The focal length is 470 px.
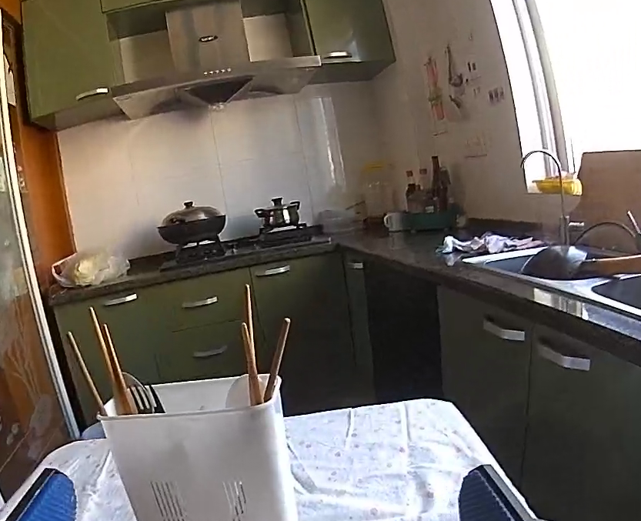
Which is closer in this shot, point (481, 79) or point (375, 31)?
point (481, 79)

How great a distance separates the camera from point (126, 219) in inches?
94.20

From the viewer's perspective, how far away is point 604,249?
3.496 ft

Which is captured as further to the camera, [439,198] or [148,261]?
[148,261]

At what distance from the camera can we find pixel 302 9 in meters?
2.131

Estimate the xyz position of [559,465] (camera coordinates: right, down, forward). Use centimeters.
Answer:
(44.7, 34.4, 72.4)

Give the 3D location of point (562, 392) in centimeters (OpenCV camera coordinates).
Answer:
(42.1, 20.5, 71.7)

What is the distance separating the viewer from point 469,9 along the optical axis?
5.417 feet

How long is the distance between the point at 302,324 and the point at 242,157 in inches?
39.40

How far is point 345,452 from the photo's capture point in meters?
0.533

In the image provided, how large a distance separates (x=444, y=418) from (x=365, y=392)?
153.3 cm

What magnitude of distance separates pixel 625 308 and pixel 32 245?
6.989 feet

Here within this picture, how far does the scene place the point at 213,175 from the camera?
248.0cm

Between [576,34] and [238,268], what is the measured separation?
1628 millimetres

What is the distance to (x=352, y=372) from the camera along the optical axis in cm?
217.4

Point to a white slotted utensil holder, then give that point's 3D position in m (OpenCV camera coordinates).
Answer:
(204, 459), at (-0.087, 0.149, 0.329)

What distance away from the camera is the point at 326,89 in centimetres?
257.7

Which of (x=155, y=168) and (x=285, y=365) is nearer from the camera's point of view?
(x=285, y=365)
